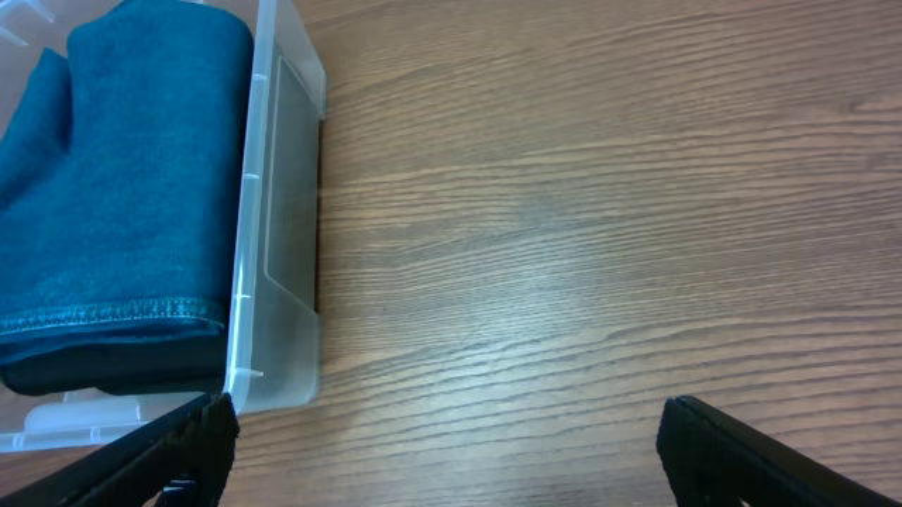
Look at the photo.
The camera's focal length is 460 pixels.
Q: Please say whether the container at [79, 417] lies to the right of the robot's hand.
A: No.
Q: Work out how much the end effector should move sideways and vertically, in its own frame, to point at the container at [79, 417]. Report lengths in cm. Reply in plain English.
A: Move the gripper 25.2cm left and 16.0cm down.
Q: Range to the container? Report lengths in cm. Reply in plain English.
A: Measured from the camera, the container is 30.9cm away.
